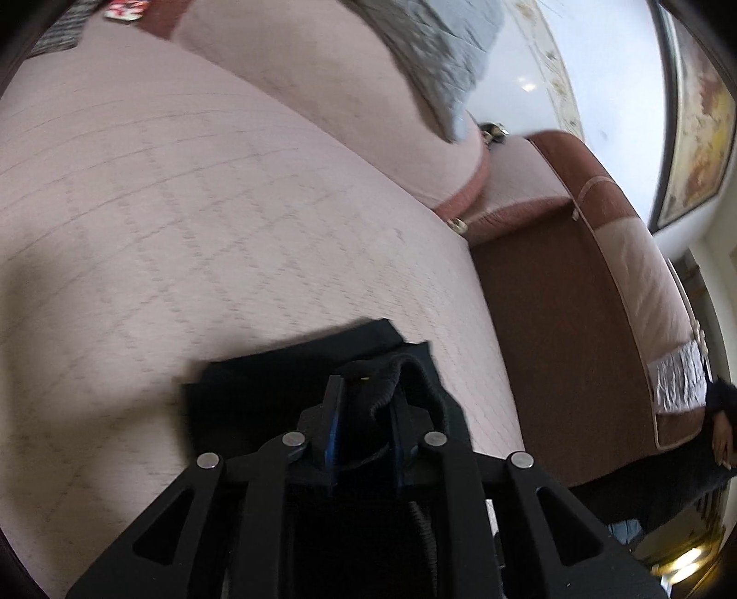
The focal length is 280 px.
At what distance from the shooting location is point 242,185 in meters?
0.199

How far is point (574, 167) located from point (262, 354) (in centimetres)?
93.7

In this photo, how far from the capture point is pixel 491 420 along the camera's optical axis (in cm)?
40.3

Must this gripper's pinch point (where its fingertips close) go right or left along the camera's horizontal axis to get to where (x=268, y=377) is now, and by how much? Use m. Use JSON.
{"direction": "left", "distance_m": 0.056}

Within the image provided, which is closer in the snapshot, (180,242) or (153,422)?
(153,422)

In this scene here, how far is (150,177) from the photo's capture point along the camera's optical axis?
0.439ft

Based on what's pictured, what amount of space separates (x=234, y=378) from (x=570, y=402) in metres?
0.693

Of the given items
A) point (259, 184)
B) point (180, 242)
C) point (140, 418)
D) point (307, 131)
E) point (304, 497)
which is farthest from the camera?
point (307, 131)

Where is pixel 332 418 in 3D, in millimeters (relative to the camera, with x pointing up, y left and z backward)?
(-36, 11, -89)

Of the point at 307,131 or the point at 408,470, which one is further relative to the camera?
the point at 307,131

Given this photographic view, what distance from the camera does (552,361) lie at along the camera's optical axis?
0.573 meters

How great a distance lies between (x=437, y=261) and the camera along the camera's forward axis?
471 millimetres

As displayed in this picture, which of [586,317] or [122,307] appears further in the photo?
[586,317]

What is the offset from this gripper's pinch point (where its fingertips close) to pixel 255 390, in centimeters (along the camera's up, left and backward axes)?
(-1.0, 6.1, -1.3)

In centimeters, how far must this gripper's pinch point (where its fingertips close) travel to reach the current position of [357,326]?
9.9

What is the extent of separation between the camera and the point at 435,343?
0.350 m

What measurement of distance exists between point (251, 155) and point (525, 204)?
68.2cm

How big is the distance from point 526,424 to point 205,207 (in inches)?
28.31

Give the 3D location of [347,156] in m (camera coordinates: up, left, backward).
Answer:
(0.231, 0.028, -0.384)

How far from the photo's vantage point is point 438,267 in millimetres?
460

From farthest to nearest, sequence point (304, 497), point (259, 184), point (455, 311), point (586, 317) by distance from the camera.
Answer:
point (586, 317)
point (455, 311)
point (259, 184)
point (304, 497)

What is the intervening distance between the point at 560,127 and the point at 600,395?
87.3cm

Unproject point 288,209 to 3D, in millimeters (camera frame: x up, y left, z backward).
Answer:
(87, 68, -231)

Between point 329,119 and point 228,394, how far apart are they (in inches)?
16.72

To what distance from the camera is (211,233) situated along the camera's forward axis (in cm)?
16.4

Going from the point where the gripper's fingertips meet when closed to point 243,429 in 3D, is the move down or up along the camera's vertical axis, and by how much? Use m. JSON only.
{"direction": "down", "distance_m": 0.028}

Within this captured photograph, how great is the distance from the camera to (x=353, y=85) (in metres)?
0.332
